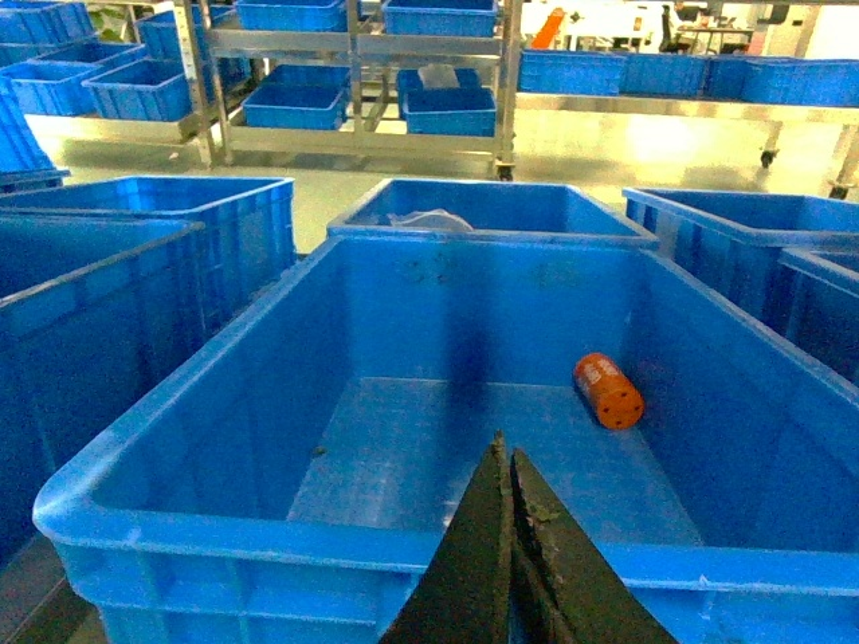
Which way the orange cap located at (615, 401) moves to reach the blue crate located at (207, 550), left or right in the image: left.
Pushing the blue crate located at (207, 550) to the orange cap located at (615, 401) moves it, in depth from the camera, farther
